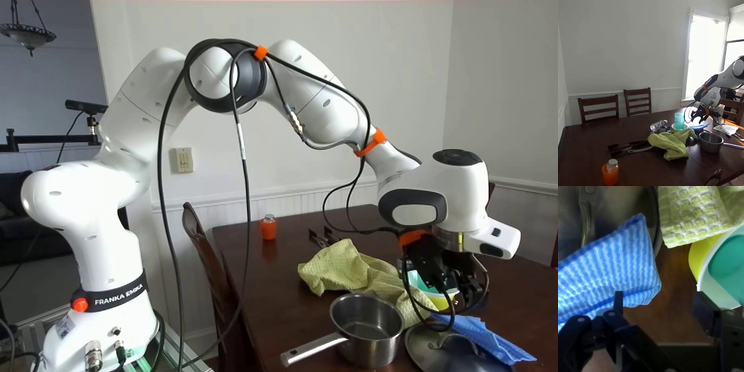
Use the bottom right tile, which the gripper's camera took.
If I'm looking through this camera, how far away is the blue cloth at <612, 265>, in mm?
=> It's roughly 155mm from the lens.
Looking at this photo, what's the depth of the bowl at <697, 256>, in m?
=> Its depth is about 0.244m.
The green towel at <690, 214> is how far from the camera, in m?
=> Close to 0.178m.
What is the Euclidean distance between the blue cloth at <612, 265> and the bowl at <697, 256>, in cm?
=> They're about 12.7cm apart.
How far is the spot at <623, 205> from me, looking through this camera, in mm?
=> About 200mm from the camera.
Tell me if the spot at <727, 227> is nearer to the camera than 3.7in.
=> Nope.
